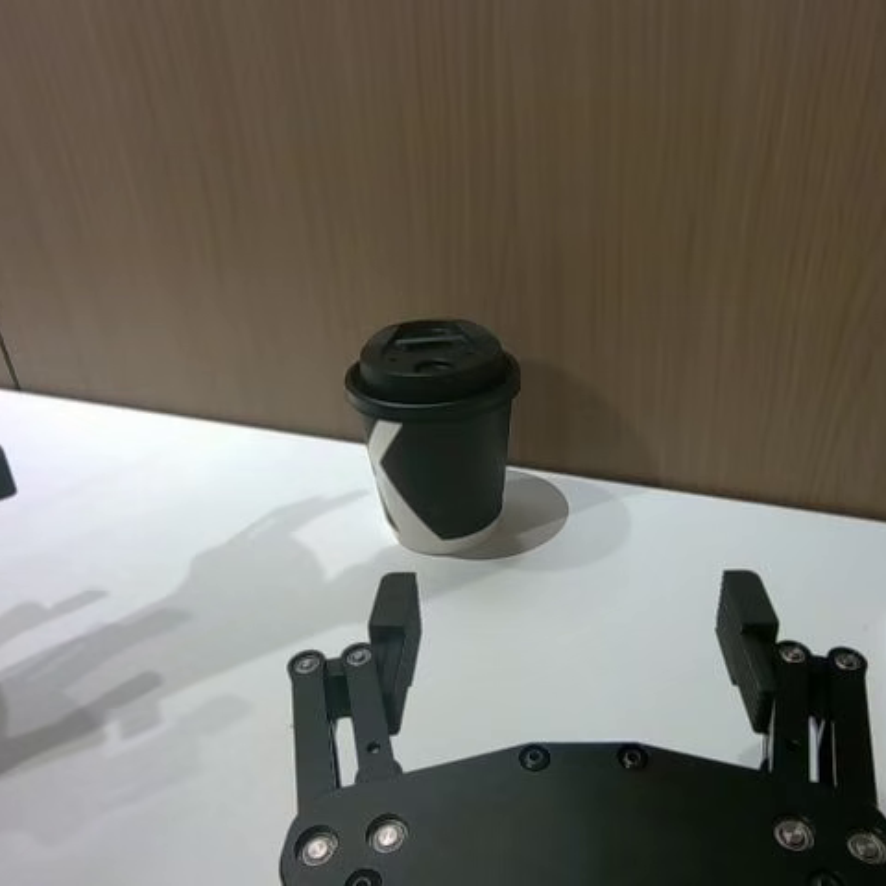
To pick up the cup, how wide is it across? [mm]
Answer:
71 mm
Roughly how long would you say the cup is? [mm]
Answer:
124 mm
